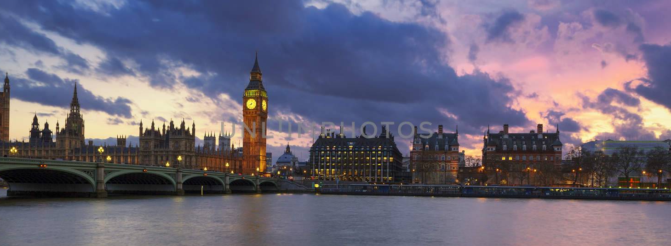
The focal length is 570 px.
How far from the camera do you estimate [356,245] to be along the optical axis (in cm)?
3747

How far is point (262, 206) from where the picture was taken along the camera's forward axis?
7731 centimetres

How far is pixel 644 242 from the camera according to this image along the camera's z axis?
42.3 meters

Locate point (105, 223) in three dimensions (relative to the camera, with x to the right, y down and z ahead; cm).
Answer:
(-1903, 829, 4678)

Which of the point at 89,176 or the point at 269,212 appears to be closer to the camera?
the point at 269,212

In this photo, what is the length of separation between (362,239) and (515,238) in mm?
11634

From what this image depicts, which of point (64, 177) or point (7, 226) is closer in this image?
point (7, 226)

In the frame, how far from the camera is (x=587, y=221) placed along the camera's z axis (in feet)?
193

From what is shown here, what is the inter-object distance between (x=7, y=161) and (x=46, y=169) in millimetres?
6021

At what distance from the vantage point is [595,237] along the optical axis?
1775 inches

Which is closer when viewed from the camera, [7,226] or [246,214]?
[7,226]

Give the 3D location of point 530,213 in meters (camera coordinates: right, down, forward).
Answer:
(23.20, 10.79, 68.29)

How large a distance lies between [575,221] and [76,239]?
46.9m

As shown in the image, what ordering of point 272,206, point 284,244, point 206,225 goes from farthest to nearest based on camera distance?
point 272,206 → point 206,225 → point 284,244

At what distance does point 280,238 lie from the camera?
40.4 meters

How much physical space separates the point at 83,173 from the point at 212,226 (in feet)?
121

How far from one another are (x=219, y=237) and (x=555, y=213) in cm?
4504

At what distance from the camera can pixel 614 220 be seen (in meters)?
60.4

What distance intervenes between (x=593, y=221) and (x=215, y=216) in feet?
126

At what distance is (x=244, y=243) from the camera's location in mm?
37272

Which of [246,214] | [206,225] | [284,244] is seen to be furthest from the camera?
[246,214]

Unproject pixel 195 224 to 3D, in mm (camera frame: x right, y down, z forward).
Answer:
(-12033, 8717, 48875)

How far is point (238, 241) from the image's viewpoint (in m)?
38.5
